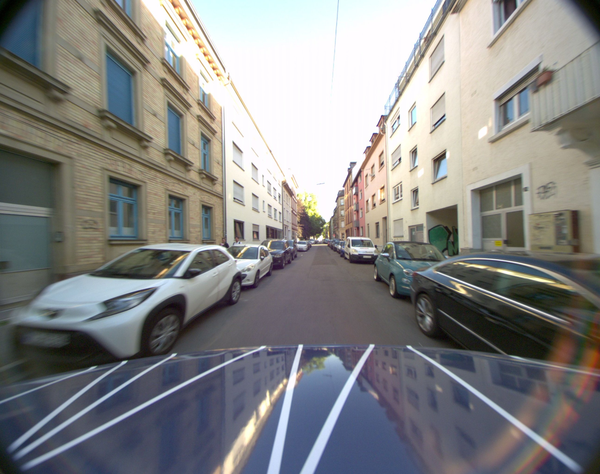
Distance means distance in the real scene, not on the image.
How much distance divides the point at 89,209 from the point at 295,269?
8884 millimetres

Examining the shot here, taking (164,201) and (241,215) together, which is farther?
(241,215)

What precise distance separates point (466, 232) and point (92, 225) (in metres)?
12.8

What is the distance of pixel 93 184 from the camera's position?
548 centimetres

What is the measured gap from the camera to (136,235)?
22.6 feet

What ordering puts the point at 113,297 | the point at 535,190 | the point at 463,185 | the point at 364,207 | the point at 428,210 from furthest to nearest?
the point at 364,207 > the point at 428,210 > the point at 463,185 > the point at 535,190 > the point at 113,297

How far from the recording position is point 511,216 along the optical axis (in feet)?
27.4

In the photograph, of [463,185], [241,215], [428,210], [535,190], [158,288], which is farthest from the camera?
[241,215]

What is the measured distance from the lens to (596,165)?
452cm

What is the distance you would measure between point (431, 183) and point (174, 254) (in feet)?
41.1

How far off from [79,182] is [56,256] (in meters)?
1.82

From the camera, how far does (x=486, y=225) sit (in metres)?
8.31

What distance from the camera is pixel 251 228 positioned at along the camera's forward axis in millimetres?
17779

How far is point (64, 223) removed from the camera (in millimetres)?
4837

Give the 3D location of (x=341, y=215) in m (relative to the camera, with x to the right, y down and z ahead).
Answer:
(12.52, -7.41, 66.27)

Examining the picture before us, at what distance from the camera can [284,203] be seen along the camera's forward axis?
113ft

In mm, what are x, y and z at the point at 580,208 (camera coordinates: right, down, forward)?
(6559, -729, 4954)

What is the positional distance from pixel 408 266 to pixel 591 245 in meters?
3.88

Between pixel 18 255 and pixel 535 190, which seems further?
pixel 535 190

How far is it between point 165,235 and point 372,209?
71.4 ft

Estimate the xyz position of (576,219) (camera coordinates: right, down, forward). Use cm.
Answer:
(650, -48, 498)

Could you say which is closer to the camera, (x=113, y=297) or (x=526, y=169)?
(x=113, y=297)

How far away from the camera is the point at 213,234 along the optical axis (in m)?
11.6
